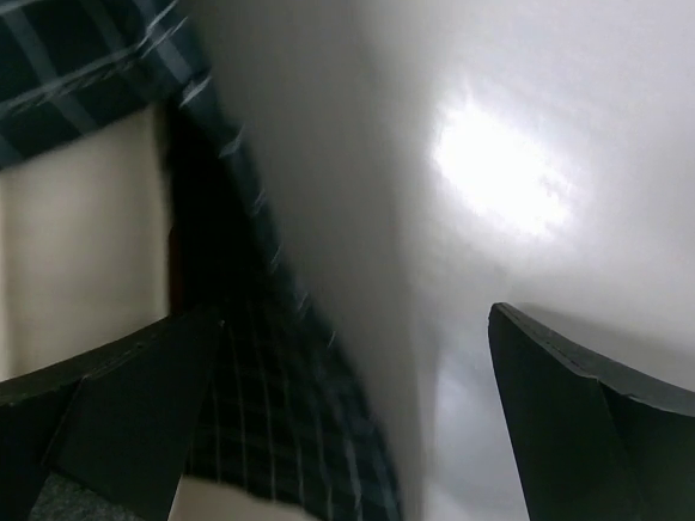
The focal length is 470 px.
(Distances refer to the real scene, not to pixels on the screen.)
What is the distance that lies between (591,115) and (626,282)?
49 millimetres

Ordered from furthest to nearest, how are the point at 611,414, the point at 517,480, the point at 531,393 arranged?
1. the point at 517,480
2. the point at 531,393
3. the point at 611,414

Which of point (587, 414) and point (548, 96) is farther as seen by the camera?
point (548, 96)

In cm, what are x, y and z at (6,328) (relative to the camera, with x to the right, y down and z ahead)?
(-7.8, 1.5, 11.1)

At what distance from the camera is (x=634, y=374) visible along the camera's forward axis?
0.086 meters

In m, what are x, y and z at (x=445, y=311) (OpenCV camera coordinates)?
(0.034, 0.017, 0.161)

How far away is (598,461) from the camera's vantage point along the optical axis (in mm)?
76

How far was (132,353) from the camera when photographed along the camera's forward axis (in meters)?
0.101

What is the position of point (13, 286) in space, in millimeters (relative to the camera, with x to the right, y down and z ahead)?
(-77, 6, 111)

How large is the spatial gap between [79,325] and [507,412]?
0.370ft

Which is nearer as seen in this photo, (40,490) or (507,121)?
(40,490)

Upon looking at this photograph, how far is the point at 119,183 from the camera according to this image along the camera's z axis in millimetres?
123

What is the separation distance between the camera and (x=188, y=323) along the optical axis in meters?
0.128

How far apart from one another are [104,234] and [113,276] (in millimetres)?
11

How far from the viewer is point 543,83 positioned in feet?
0.442

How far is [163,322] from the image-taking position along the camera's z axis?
0.124 meters

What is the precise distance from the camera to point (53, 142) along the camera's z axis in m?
0.114

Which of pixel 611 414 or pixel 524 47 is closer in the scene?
pixel 611 414

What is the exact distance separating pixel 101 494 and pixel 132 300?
5.0cm

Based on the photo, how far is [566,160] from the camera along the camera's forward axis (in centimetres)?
13.5

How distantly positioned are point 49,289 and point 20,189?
24mm

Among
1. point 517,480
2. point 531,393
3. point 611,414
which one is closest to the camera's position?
point 611,414

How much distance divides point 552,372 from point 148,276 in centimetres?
10.2
